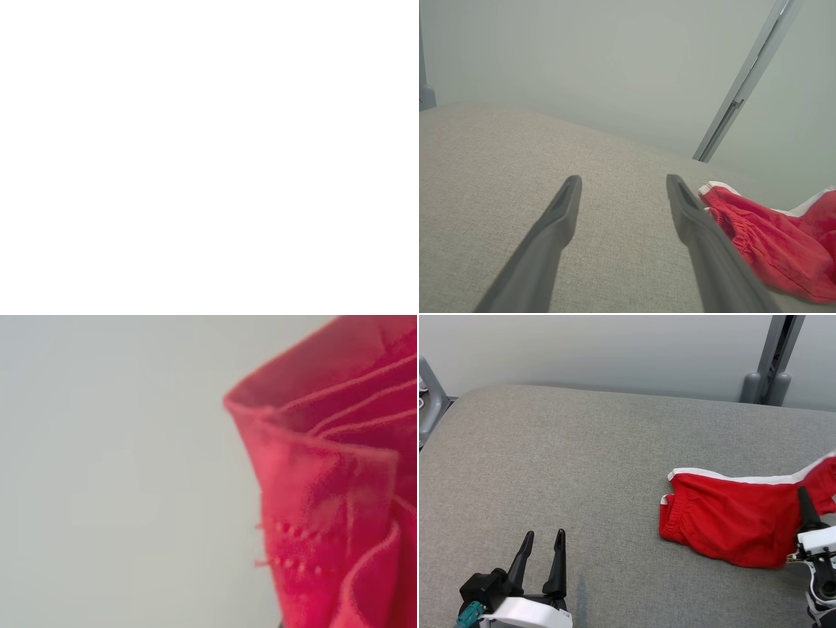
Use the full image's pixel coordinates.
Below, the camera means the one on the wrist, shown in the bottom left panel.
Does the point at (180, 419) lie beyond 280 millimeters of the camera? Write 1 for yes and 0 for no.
1
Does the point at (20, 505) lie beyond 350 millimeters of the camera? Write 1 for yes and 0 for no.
1
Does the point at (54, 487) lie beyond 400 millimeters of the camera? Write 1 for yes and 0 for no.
1
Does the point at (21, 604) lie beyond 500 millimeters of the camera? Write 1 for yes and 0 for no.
1
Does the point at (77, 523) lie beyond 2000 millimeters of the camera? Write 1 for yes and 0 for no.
0
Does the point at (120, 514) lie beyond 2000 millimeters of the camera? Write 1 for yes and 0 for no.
0
